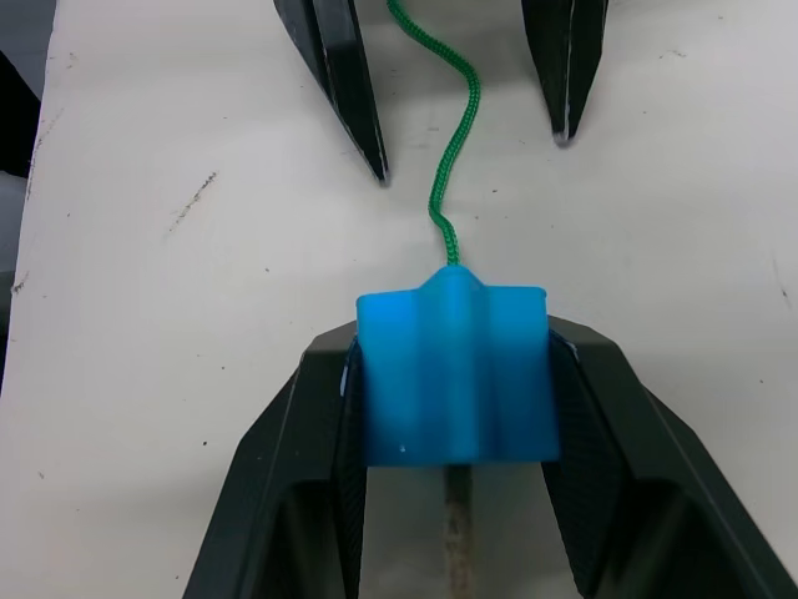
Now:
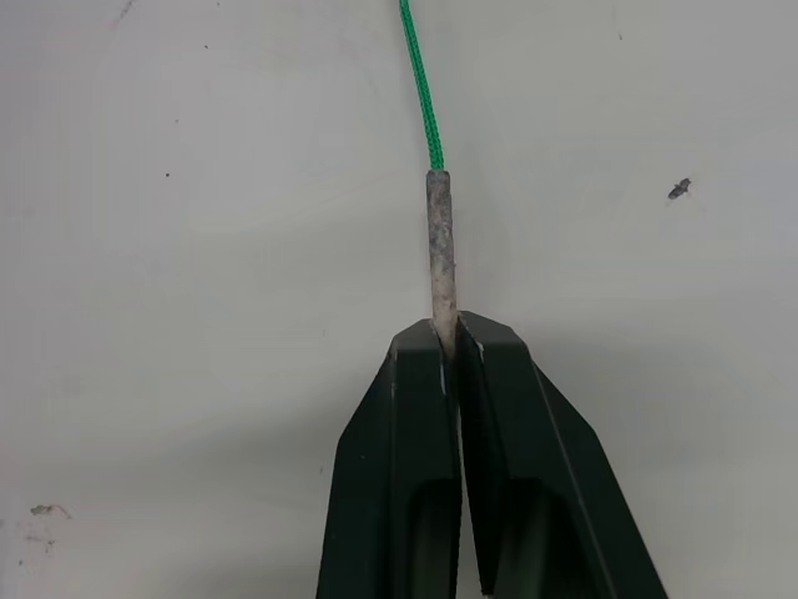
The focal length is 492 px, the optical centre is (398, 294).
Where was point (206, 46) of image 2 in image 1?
[266, 267]
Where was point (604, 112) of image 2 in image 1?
[762, 404]
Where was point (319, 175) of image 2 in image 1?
hidden
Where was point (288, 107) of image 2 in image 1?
hidden
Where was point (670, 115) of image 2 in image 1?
out of view
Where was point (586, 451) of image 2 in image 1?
on the gripper
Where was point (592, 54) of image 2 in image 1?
[745, 315]
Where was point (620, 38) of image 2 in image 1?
[782, 293]
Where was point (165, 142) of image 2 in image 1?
[206, 392]
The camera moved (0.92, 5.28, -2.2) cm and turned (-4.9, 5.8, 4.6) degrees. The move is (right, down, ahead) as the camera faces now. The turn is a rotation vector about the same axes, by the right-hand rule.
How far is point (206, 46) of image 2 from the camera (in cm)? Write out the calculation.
Match in image 1: (266, 267)
Lens distortion: small
Without the rotation = (266, 267) rotated by (4.9, -5.8, -4.6) degrees = (206, 236)
Parallax in y = 236 - 46 = 190 px
Pixels from centre = 236 - 294 = -58 px
Depth = (focal length × move down - pixels from centre × move ahead) / parallax = (492 × 5.28 - (-58) × (-2.2)) / 190 = (2597.76 - 127.6) / 190 = 2470.16 / 190 = 13.0 cm
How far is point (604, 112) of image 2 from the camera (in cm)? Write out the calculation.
Match in image 1: (762, 404)
Lens distortion: small
Without the rotation = (762, 404) rotated by (4.9, -5.8, -4.6) degrees = (692, 330)
Parallax in y = 330 - 112 = 218 px
Pixels from centre = 330 - 294 = 36 px
Depth = (focal length × move down - pixels from centre × move ahead) / parallax = (492 × 5.28 - 36 × (-2.2)) / 218 = (2597.76 - (-79.2)) / 218 = 2676.96 / 218 = 12.3 cm
